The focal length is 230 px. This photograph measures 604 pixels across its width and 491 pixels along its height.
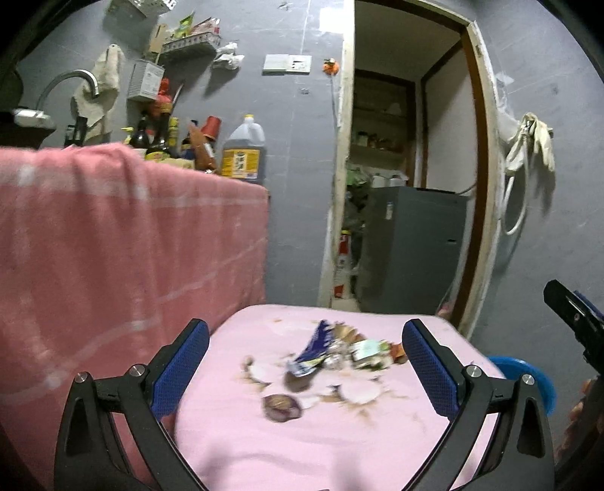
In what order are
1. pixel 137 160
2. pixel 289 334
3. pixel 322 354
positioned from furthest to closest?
pixel 289 334, pixel 322 354, pixel 137 160

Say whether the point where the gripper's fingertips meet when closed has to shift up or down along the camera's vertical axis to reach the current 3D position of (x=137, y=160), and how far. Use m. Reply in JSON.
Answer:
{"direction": "up", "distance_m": 0.106}

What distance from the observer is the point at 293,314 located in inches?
16.85

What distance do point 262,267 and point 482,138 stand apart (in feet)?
3.737

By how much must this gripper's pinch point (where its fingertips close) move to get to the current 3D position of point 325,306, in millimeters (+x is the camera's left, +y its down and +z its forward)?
(-84, 161, 723)

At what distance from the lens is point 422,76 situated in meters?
1.486

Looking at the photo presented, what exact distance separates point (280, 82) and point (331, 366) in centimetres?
86.2

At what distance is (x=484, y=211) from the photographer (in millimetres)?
792

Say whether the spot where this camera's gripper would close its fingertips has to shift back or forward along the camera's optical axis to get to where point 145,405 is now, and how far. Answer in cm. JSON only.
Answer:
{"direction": "back", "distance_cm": 8.4}

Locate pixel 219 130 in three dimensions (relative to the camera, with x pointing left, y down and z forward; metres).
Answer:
(0.300, -0.444, 0.705)

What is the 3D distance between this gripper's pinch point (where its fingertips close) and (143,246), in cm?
13.5

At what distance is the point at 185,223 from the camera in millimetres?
231

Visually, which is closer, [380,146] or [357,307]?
[357,307]

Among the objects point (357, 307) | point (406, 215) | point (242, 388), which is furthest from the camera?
point (357, 307)

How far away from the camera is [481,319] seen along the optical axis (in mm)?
838

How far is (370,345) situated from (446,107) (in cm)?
186.8

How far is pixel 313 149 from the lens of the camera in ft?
2.370

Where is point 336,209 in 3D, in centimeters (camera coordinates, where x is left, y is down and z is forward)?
(-11.2, -15.3, 77.5)

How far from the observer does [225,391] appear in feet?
0.727

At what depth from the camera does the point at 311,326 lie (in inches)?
15.41

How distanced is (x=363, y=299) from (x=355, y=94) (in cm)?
184.5

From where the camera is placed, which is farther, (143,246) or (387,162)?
(387,162)

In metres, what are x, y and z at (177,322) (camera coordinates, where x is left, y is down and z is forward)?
(0.154, 0.083, 0.244)

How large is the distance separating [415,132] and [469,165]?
0.854 m

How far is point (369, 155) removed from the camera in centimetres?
192.5

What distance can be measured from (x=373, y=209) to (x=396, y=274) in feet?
1.585

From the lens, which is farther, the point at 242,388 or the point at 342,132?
the point at 342,132
